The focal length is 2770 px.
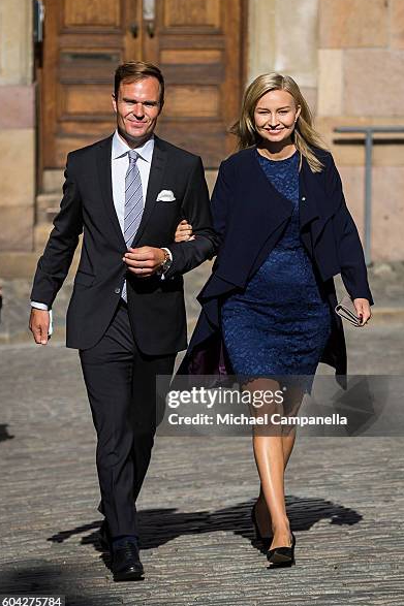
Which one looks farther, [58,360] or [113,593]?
[58,360]

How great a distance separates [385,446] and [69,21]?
1026 centimetres

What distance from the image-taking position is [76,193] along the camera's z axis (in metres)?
10.0

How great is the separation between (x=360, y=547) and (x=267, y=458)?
0.71m

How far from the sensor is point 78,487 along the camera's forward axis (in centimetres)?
1262

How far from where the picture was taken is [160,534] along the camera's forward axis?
11197mm

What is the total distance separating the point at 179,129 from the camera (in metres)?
23.8

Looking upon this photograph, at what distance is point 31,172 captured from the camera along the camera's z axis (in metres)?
22.5

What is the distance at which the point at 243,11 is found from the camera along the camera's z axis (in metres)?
23.7

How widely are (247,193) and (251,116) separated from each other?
291 mm

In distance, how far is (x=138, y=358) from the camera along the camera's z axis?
33.2 ft

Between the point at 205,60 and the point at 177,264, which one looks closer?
the point at 177,264

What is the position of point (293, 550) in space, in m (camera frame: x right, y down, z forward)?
(0.35, 0.94, 10.47)

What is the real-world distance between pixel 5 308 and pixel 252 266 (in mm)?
10340

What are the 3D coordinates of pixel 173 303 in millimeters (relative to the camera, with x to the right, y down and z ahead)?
(-106, 0, 10164)

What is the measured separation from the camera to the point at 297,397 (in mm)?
10514

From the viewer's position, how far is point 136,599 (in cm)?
959

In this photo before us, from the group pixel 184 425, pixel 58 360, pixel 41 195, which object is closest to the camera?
pixel 184 425

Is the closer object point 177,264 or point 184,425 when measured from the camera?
point 177,264

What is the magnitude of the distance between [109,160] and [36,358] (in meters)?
8.21

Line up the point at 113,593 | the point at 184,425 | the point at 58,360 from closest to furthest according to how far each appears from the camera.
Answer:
the point at 113,593 < the point at 184,425 < the point at 58,360

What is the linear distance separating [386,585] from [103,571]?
3.60ft

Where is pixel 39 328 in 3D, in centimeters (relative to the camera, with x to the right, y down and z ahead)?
(-59, 9, 1015)
